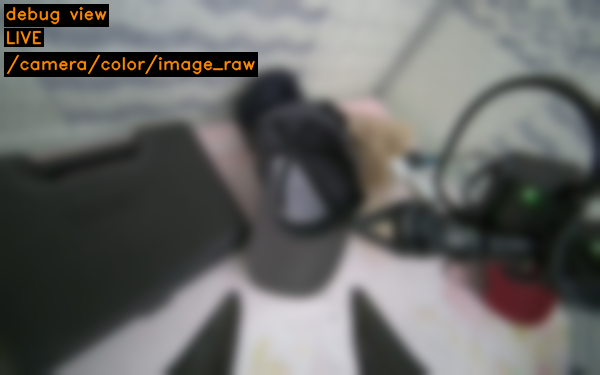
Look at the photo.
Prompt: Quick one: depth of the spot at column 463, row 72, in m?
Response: 0.582 meters

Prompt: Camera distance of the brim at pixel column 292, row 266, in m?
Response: 0.291 meters

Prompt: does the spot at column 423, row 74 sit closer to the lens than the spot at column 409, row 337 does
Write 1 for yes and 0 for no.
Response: 0

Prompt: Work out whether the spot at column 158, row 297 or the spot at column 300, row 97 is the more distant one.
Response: The spot at column 300, row 97

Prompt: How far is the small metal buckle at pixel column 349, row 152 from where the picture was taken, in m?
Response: 0.305 meters

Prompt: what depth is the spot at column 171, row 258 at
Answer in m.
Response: 0.211 meters

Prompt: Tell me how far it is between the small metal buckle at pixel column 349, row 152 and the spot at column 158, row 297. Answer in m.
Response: 0.278 meters

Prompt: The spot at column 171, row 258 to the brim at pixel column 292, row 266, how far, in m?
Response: 0.148 meters

